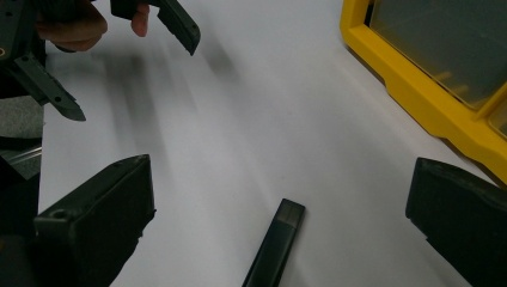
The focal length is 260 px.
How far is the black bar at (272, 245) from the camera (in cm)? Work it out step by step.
True size ≈ 1.6 cm
Edge pixels: (263, 241), (289, 253)
Apparent size = √((289 − 263)² + (253 − 241)²) = 29 px
Distance from the camera = focal length × true size / apparent size = 260 × 1.6 / 29 = 14.3 cm
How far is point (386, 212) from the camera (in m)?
0.164
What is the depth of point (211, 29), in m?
0.298
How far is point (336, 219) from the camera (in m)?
0.165
